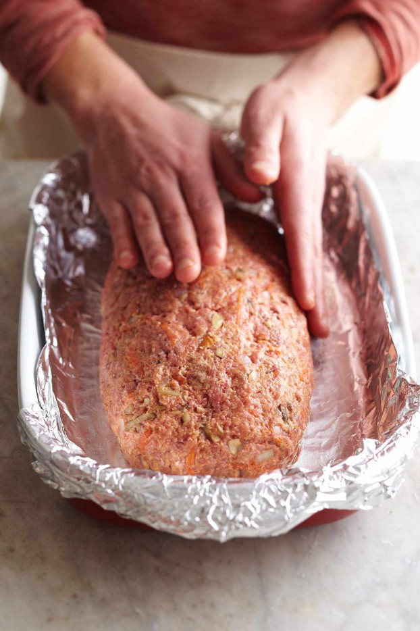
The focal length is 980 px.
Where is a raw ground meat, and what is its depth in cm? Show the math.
Position in the image: (209, 362)
Edge pixels: (183, 473), (242, 212)
Size in pixels = √((242 - 183)² + (473 - 212)²) = 268 px
Real size ≈ 15.5 cm
Distance = focal length × real size / size in pixels = 980 × 15.5 / 268 = 56.7 cm
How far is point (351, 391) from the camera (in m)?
0.61
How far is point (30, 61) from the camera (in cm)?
70.0
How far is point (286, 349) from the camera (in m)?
0.58
